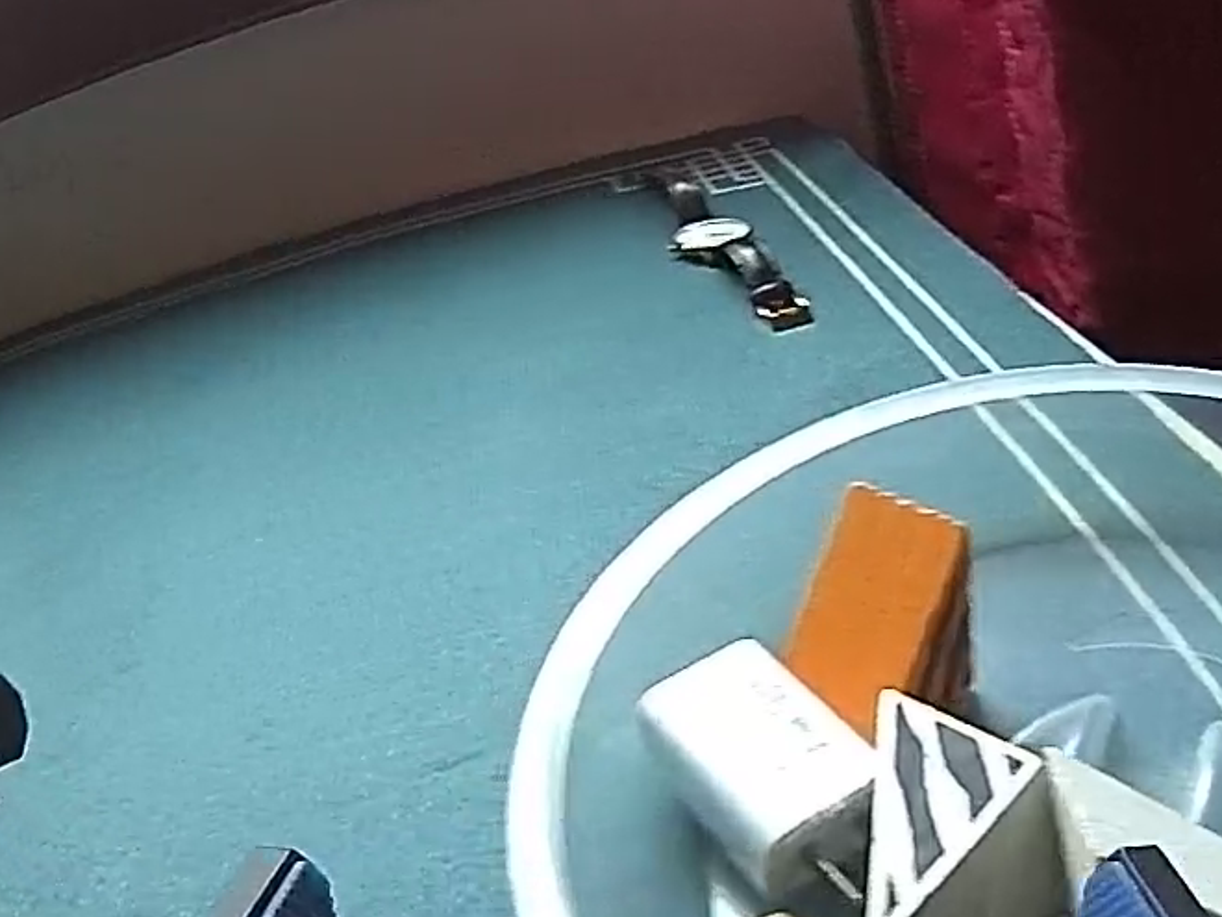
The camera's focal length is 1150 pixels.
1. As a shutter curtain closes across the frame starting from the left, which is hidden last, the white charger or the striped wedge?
The striped wedge
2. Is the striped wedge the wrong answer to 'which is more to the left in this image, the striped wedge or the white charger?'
Yes
